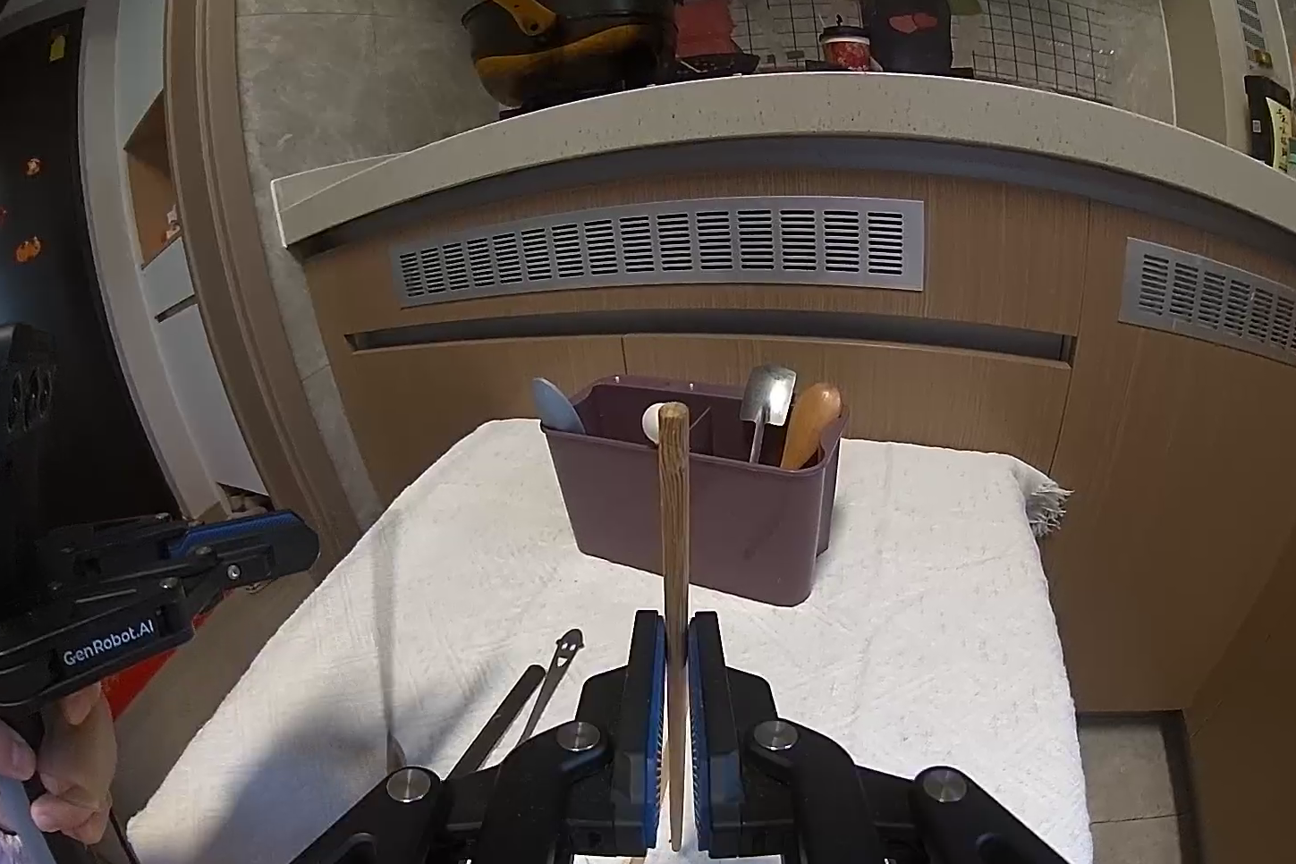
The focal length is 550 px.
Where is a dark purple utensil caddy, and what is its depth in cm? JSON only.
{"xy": [756, 520], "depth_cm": 31.3}
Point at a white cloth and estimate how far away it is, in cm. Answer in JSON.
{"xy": [919, 653], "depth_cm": 29.5}
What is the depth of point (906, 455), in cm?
47.6
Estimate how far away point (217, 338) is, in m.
0.59
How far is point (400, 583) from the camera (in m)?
0.39
